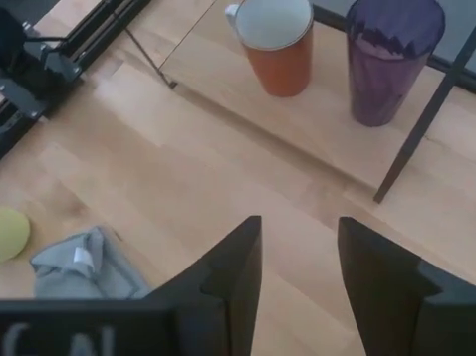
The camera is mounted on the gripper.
Loading items starting from the right side of the image, is the purple tumbler loaded after or before the orange mug?
Before
For the longest reach from an image edge to the purple tumbler, should the arm enter from the left or right edge?
Left
